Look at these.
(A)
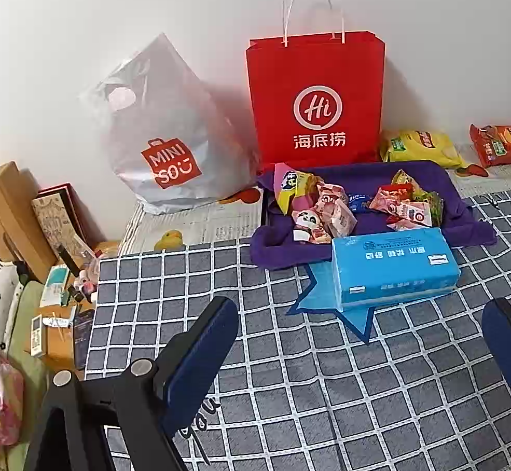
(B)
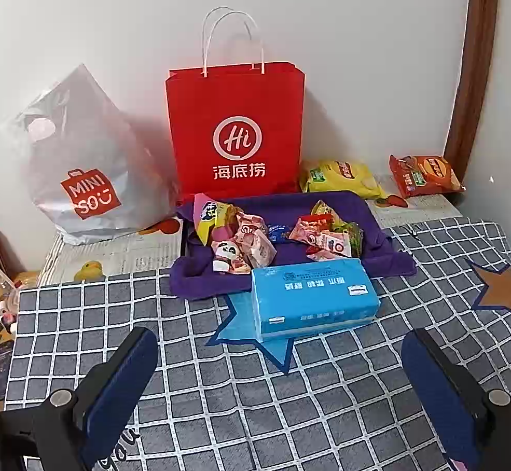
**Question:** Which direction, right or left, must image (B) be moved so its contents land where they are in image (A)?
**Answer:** right

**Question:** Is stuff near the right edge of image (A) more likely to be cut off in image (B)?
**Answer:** no

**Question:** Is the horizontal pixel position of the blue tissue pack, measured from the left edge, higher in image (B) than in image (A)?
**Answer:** no

